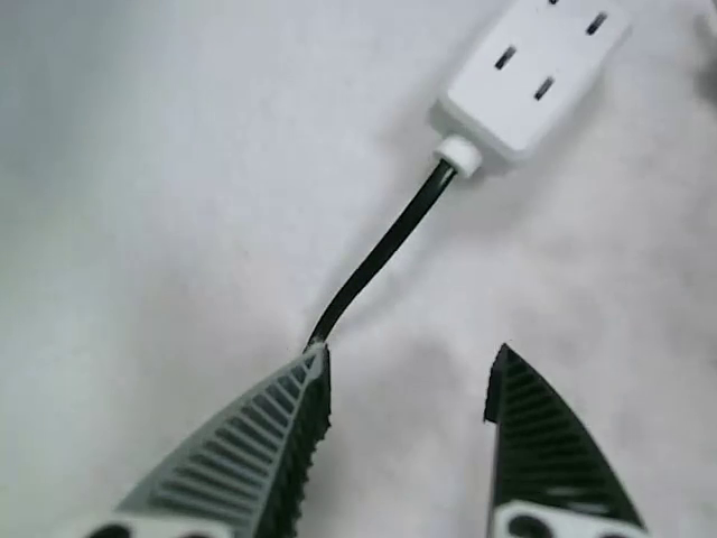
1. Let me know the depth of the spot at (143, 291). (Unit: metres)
About 0.196 metres.
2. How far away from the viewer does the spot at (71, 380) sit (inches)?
About 8.0 inches.
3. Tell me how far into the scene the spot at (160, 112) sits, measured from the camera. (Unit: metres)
About 0.201 metres.
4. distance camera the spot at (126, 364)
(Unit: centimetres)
About 19.6 centimetres.
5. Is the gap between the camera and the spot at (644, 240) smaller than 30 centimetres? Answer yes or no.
Yes.
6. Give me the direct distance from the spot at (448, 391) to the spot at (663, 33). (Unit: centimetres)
About 12.0 centimetres.
